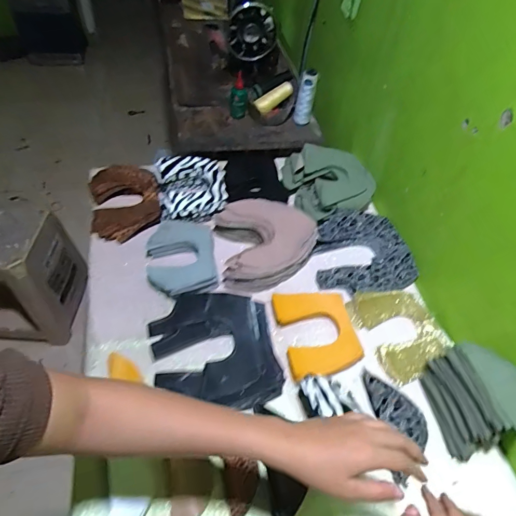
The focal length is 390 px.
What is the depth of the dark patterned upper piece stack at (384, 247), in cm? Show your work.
Edges: (313, 253), (411, 253)
Real size ≈ 19.2 cm
Size in the image = 411 - 313 = 98 px
Distance from the camera = focal length * real size / size in the image = 390 * 19.2 / 98 = 76.4 cm
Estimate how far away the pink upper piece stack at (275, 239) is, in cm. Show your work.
Edges: (214, 228), (317, 228)
Real size ≈ 19.9 cm
Size in the image = 317 - 214 = 103 px
Distance from the camera = focal length * real size / size in the image = 390 * 19.9 / 103 = 75.3 cm
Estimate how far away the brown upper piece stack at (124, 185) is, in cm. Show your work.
Edges: (123, 165), (123, 243)
Real size ≈ 16.1 cm
Size in the image = 243 - 165 = 78 px
Distance from the camera = focal length * real size / size in the image = 390 * 16.1 / 78 = 80.5 cm
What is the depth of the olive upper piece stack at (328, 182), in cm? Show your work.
Edges: (280, 180), (374, 180)
Real size ≈ 20.5 cm
Size in the image = 374 - 280 = 94 px
Distance from the camera = focal length * real size / size in the image = 390 * 20.5 / 94 = 85.1 cm
